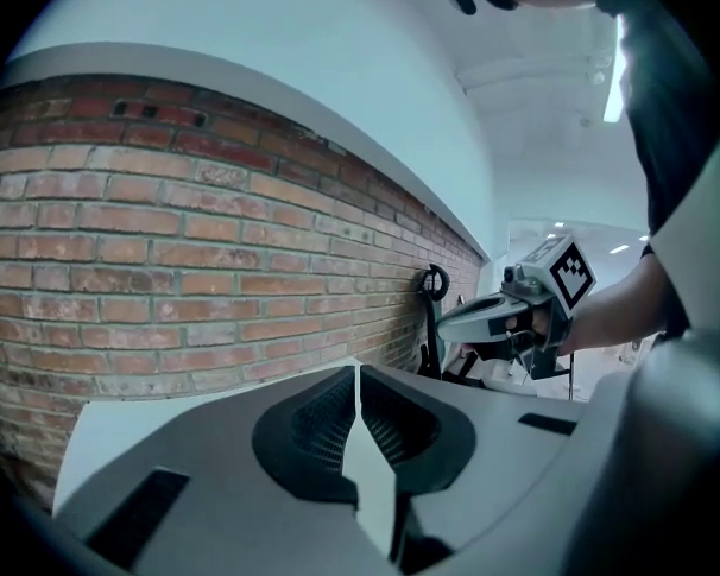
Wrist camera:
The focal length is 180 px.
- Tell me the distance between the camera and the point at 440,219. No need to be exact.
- 1.04 m
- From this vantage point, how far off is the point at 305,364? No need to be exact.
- 0.52 m
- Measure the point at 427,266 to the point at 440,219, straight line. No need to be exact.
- 0.34 m
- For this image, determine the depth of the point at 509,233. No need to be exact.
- 2.12 m
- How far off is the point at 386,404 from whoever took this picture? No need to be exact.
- 0.08 m
